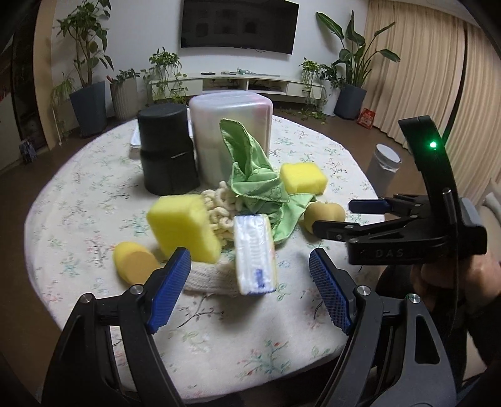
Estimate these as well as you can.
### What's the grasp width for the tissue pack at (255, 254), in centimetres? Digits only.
2.5

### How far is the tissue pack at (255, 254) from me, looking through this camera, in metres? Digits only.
0.116

